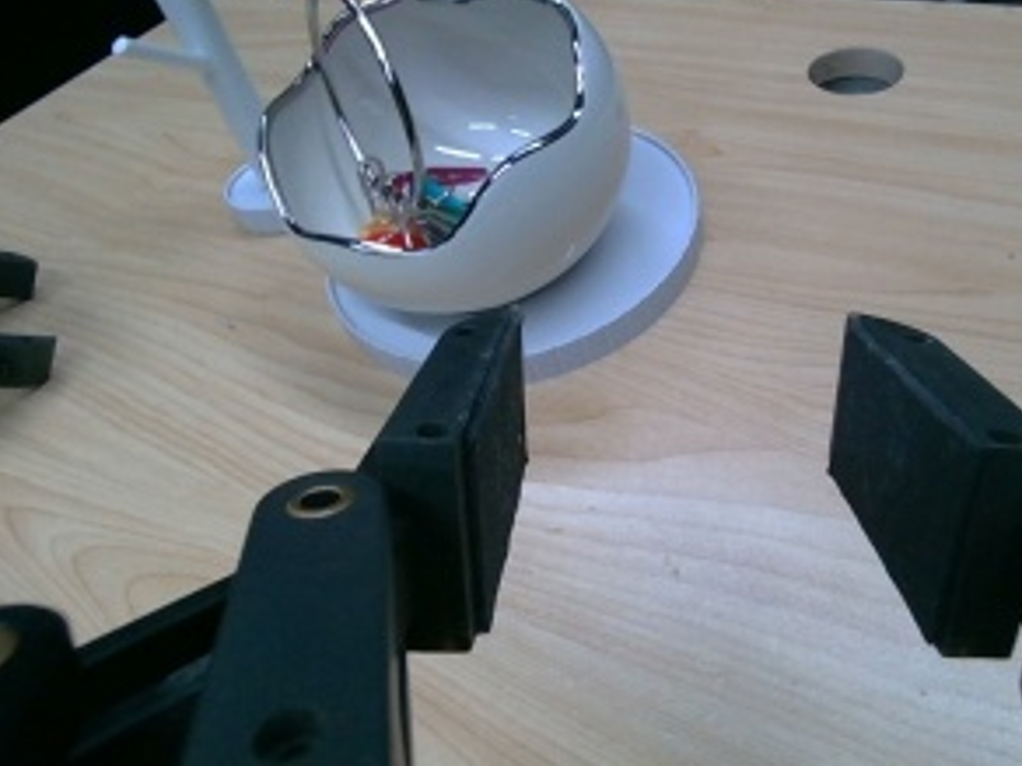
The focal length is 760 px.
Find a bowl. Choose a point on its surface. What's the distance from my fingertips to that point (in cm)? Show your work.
Where the fingertips would meet: at (678, 390), depth ≈ 11.2 cm
Bowl: at (446, 124), depth ≈ 32.4 cm
Forward = object depth - fingertip depth = 32.4 - 11.2 = 21.2 cm
Right of the fingertips ≈ -8.2 cm
Down from the fingertips ≈ -10.1 cm
Distance = √(forward² + right² + down²) = √(21.2² + (-8.2)² + (-10.1)²) = 24.9 cm
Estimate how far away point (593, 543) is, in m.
0.24
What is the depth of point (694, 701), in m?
0.21
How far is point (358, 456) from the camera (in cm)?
28.2
